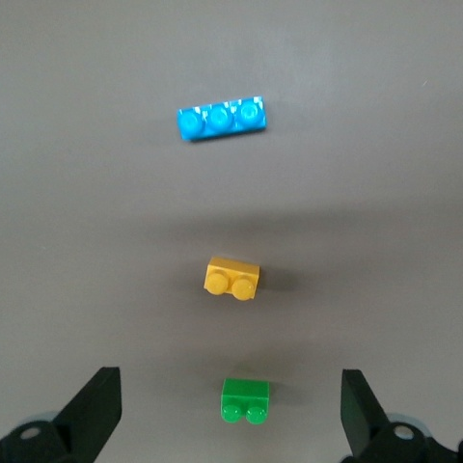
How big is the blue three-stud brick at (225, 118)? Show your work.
True span ≈ 9.3 cm
Edge pixels: (178, 126), (264, 112)
Apparent span = √((264 − 178)² + (126 − 112)²) = 87 px
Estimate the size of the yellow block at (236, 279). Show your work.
True span ≈ 6.1 cm
Edge pixels: (207, 273), (257, 284)
Apparent span = √((257 − 207)² + (284 − 273)²) = 51 px
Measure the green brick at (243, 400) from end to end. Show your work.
True span ≈ 6.2 cm
Edge pixels: (221, 399), (268, 403)
Apparent span = √((268 − 221)² + (403 − 399)²) = 47 px
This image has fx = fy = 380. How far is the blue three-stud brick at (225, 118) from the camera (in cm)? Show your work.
Depth = focal length × true span ÷ apparent span = 380 × 9.3 ÷ 87 = 40.6 cm
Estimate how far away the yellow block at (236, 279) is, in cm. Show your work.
Depth = focal length × true span ÷ apparent span = 380 × 6.1 ÷ 51 = 45.5 cm
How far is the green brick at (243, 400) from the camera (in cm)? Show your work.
Depth = focal length × true span ÷ apparent span = 380 × 6.2 ÷ 47 = 50.1 cm
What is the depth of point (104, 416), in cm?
13.9
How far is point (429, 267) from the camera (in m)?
0.48
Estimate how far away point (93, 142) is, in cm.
45.1
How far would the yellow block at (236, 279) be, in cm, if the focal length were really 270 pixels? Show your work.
Depth = focal length × true span ÷ apparent span = 270 × 6.1 ÷ 51 = 32.3 cm
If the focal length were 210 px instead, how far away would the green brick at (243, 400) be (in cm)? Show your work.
Depth = focal length × true span ÷ apparent span = 210 × 6.2 ÷ 47 = 27.7 cm
